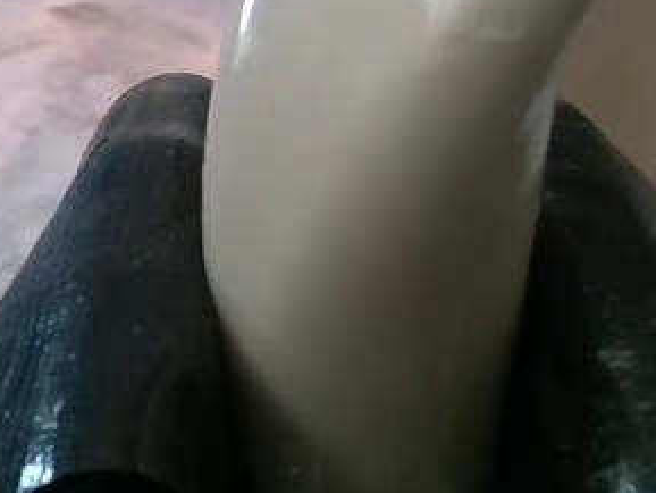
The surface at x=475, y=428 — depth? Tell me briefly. I'd say 6.4 centimetres.
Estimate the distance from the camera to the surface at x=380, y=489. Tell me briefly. I'd say 6.4 centimetres.
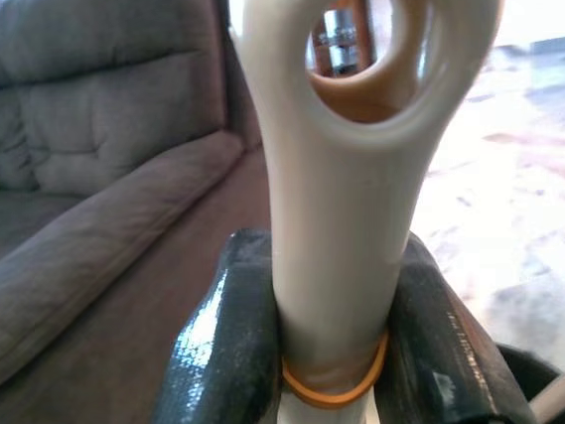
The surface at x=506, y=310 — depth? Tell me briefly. I'd say 97.2 centimetres.
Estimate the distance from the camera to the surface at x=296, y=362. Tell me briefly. I'd say 6.8 centimetres.
